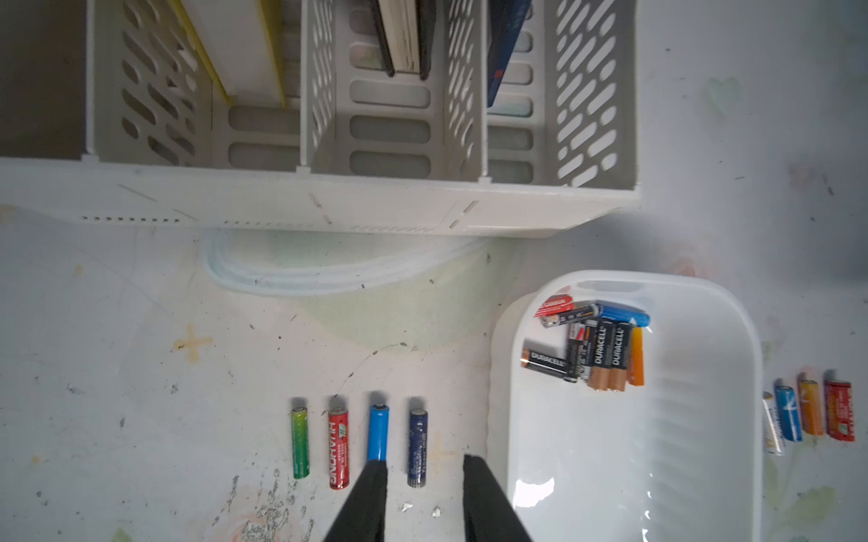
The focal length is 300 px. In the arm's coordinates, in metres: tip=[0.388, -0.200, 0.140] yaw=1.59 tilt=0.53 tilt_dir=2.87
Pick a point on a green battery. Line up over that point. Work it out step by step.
Green battery: at (299, 413)
Spot straight below the gripper: (397, 367)
Offset right in the image ≈ -0.067 m
Offset up in the image ≈ -0.026 m
Image right, in the arm's axes = (cos(yaw), sin(yaw)) = (cos(1.59), sin(1.59)) = (-0.019, 1.000)
Image up, in the arm's axes = (-sin(yaw), cos(yaw)) = (-1.000, -0.019)
Move = offset right × image right + offset up × image up = -0.067 × (-0.019, 1.000) + (-0.026) × (-1.000, -0.019) = (0.027, -0.067) m
Goal = tip + move = (0.388, -0.200) + (0.027, -0.067) = (0.415, -0.267) m
Distance to move = √(0.027² + (-0.067)²) = 0.072 m
Already lined up (within 0.02 m)? 0.072 ≥ 0.02, so no
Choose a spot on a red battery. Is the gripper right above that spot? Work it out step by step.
Red battery: at (339, 418)
Spot straight below the gripper: (397, 367)
Offset right in the image ≈ -0.040 m
Offset up in the image ≈ -0.029 m
Image right, in the arm's axes = (cos(yaw), sin(yaw)) = (cos(1.59), sin(1.59)) = (-0.019, 1.000)
Image up, in the arm's axes = (-sin(yaw), cos(yaw)) = (-1.000, -0.019)
Move = offset right × image right + offset up × image up = -0.040 × (-0.019, 1.000) + (-0.029) × (-1.000, -0.019) = (0.030, -0.039) m
Goal = tip + move = (0.388, -0.200) + (0.030, -0.039) = (0.418, -0.239) m
Distance to move = √(0.030² + (-0.039)²) = 0.049 m
Lined up (within 0.02 m)? 0.049 ≥ 0.02, so no
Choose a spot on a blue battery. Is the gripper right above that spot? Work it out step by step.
Blue battery: at (785, 394)
Spot straight below the gripper: (397, 367)
Offset right in the image ≈ 0.332 m
Offset up in the image ≈ -0.031 m
Image right, in the arm's axes = (cos(yaw), sin(yaw)) = (cos(1.59), sin(1.59)) = (-0.019, 1.000)
Image up, in the arm's axes = (-sin(yaw), cos(yaw)) = (-1.000, -0.019)
Move = offset right × image right + offset up × image up = 0.332 × (-0.019, 1.000) + (-0.031) × (-1.000, -0.019) = (0.025, 0.333) m
Goal = tip + move = (0.388, -0.200) + (0.025, 0.333) = (0.413, 0.133) m
Distance to move = √(0.025² + 0.333²) = 0.334 m
Lined up (within 0.02 m)? 0.334 ≥ 0.02, so no
